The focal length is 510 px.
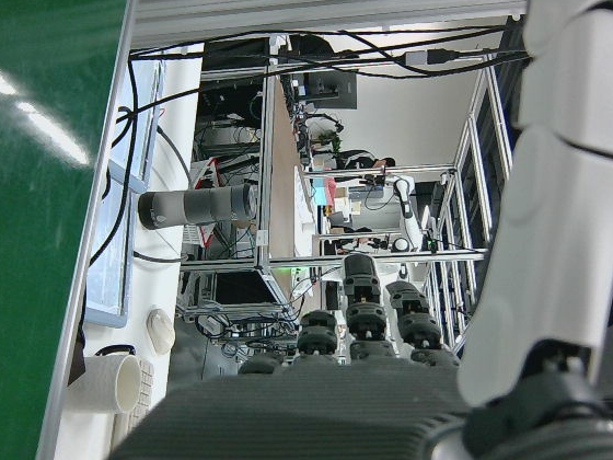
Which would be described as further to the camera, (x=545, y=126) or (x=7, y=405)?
(x=7, y=405)

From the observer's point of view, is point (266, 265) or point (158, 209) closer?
point (158, 209)

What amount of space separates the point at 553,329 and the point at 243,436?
48 millimetres

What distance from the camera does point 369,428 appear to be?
0.256 ft

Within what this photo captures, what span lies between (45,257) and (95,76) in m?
0.14

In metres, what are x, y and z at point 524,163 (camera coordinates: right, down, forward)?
(0.033, -0.010, 0.075)

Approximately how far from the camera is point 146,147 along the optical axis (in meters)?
0.95

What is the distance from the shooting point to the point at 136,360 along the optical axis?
0.80m

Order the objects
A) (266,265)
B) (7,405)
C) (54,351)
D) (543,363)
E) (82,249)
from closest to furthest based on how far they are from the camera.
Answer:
(543,363) → (7,405) → (54,351) → (82,249) → (266,265)

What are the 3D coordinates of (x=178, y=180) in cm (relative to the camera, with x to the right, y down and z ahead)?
(-31.0, -12.1, 124.2)

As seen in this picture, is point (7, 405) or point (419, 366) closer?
point (419, 366)

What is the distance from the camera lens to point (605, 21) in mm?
70

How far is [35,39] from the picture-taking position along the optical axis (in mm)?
289

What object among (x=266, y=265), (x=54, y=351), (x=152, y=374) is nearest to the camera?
(x=54, y=351)

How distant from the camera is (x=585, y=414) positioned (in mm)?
65

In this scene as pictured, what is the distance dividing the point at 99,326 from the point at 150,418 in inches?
32.80

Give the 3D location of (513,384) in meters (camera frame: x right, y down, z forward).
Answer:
(0.029, 0.022, 0.071)

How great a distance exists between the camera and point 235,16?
595 mm

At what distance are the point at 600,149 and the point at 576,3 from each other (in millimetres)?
22

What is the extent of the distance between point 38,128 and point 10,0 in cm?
6.7

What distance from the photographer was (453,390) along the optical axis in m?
0.09

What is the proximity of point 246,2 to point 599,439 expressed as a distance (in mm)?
619

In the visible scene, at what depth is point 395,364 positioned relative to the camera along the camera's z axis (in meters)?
0.10
